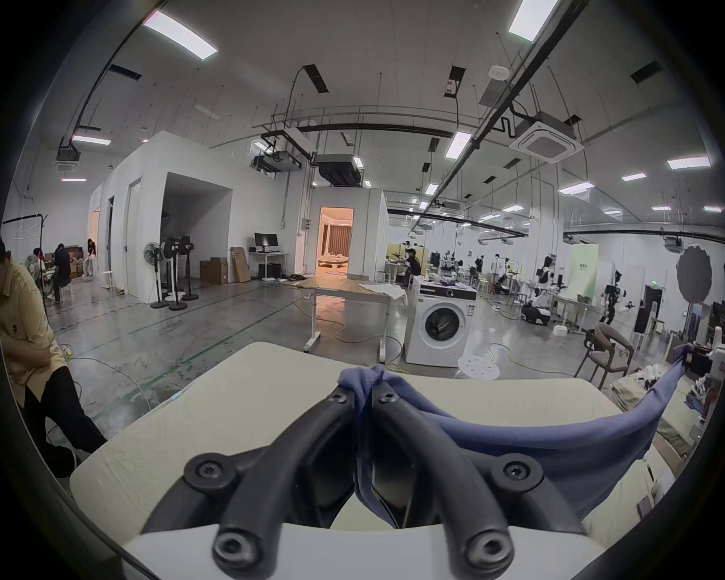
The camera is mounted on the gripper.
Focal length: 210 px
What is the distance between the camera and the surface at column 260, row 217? 5.35 metres
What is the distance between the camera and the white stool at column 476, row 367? 1.19 metres
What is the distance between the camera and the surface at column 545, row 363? 2.03 metres
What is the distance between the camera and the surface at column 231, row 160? 3.76 metres
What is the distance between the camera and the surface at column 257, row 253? 5.30 metres
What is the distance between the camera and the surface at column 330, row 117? 4.87 metres
